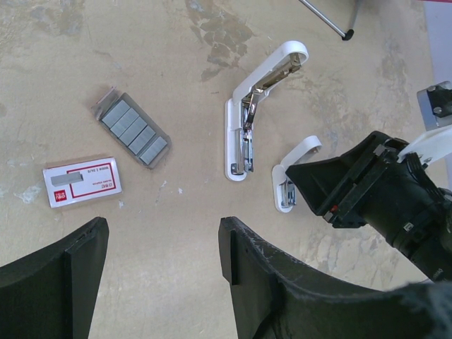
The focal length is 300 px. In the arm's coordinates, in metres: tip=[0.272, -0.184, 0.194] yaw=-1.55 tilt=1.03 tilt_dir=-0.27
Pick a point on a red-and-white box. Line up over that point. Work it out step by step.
Red-and-white box: at (82, 181)
Spot straight below the gripper: (96, 218)
Error right in the image ≈ -0.018 m
Error up in the image ≈ 0.034 m
Image right, in the arm's axes = (cos(yaw), sin(yaw)) = (cos(-1.55), sin(-1.55)) = (0.021, -1.000)
Image up, in the arm's axes = (-sin(yaw), cos(yaw)) = (1.000, 0.021)
Move = error right × image right + error up × image up = -0.018 × (0.021, -1.000) + 0.034 × (1.000, 0.021) = (0.034, 0.019) m
Goal = tip + move = (0.272, -0.184) + (0.034, 0.019) = (0.306, -0.165) m
Length of the move = √(0.034² + 0.019²) = 0.039 m
Lined up before the move (within 0.02 m)? 0.039 ≥ 0.02, so no
